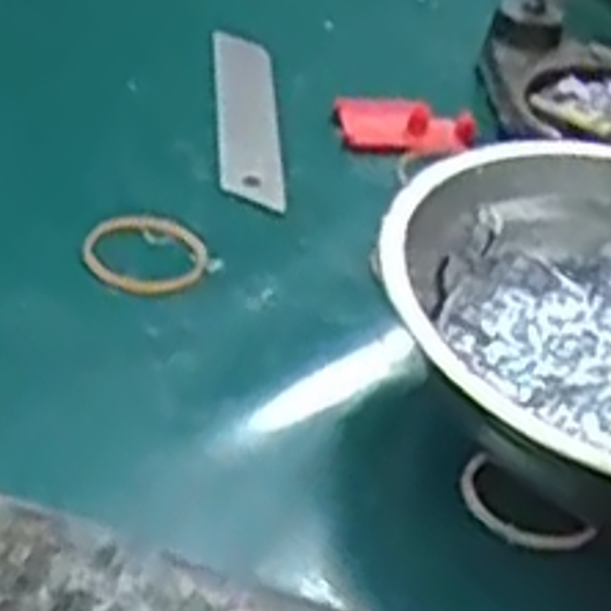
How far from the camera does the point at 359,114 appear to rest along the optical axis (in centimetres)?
48.5

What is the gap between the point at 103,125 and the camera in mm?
474

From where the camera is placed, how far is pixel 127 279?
1.320 ft

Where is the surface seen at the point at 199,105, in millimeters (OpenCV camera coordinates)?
(-33, -62, 481)

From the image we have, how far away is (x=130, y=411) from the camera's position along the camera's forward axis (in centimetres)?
36.4

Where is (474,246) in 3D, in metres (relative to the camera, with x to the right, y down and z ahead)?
(0.042, -0.015, 0.391)

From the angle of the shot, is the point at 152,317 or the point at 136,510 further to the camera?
the point at 152,317

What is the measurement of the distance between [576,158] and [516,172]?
0.017 metres

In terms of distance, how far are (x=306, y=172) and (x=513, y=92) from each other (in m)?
0.083

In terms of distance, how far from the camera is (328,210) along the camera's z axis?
17.32 inches

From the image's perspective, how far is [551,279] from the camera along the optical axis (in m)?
0.398

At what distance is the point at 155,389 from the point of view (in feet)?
1.211

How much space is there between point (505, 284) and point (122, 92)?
0.155 meters

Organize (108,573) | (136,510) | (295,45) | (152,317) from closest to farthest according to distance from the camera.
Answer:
(108,573) < (136,510) < (152,317) < (295,45)

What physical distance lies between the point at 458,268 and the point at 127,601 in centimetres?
26.4

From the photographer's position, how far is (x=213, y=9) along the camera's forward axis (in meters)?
0.539

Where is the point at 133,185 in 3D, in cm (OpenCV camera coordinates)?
(-4.9, -3.4, 44.4)

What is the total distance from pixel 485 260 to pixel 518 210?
0.015 metres

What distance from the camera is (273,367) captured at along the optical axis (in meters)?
0.379

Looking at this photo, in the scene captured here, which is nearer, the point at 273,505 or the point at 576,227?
the point at 273,505

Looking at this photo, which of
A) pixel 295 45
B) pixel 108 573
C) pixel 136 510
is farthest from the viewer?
pixel 295 45

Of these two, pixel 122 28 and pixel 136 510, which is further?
pixel 122 28

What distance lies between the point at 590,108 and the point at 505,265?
117 mm
